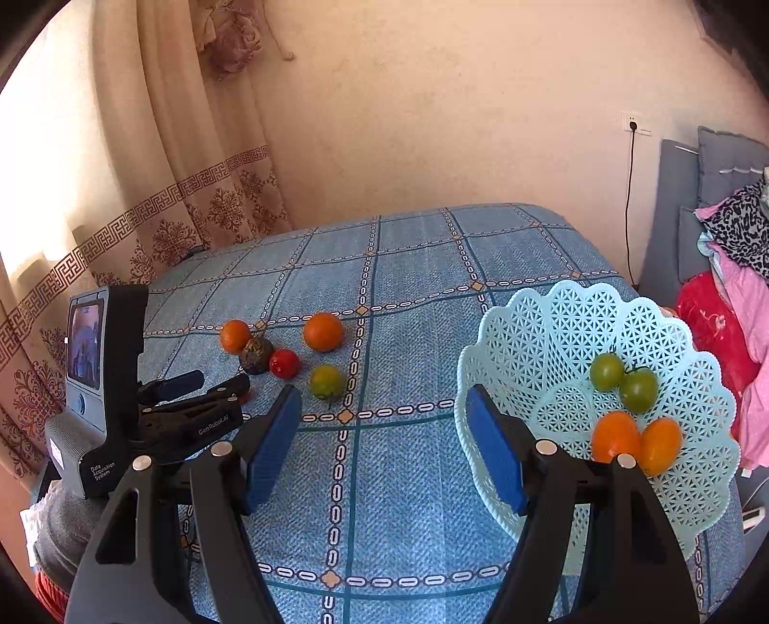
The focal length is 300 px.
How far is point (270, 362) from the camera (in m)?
0.258
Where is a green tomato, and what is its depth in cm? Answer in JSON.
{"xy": [607, 369], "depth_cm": 16.8}
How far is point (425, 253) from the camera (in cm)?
38.7
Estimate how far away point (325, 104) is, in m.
0.875
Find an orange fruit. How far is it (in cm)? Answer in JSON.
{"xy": [324, 332], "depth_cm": 27.0}
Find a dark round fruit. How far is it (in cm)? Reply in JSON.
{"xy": [257, 352], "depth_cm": 27.1}
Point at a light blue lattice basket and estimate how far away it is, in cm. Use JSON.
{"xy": [538, 345], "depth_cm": 20.3}
